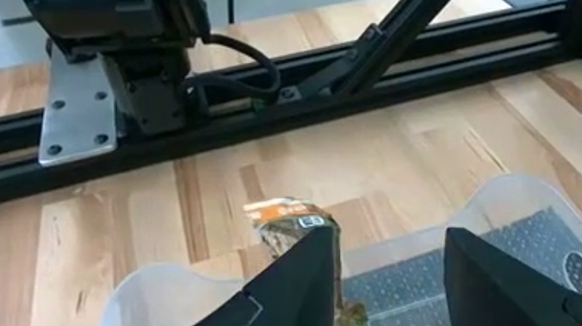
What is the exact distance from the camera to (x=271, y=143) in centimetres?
37.4

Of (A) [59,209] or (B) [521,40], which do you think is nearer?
(A) [59,209]

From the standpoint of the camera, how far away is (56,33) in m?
0.293

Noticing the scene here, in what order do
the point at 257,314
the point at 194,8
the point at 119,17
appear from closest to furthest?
the point at 257,314 → the point at 119,17 → the point at 194,8

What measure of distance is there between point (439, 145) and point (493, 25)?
0.519 ft

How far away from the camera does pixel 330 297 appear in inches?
3.56

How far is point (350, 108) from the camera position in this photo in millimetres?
386

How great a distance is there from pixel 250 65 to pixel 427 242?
20.8 cm

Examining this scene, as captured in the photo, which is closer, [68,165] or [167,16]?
[167,16]

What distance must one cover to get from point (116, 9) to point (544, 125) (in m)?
0.304

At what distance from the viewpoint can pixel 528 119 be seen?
36.9 cm

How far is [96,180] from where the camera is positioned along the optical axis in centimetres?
36.4

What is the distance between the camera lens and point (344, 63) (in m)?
0.372

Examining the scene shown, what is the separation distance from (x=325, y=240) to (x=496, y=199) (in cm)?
25.4

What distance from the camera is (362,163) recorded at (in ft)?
1.152

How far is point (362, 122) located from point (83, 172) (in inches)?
7.95

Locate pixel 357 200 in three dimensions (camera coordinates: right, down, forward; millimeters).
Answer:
(45, 25, 328)

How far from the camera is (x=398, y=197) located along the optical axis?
325 mm

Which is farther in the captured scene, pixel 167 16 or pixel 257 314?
pixel 167 16

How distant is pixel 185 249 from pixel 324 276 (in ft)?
0.791

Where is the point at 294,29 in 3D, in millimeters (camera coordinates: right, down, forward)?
(5, -129, 486)

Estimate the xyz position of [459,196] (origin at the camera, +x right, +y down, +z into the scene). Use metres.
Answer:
(0.112, 0.022, 0.321)

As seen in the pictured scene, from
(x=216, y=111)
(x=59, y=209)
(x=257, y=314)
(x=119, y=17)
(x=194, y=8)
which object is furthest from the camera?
(x=216, y=111)
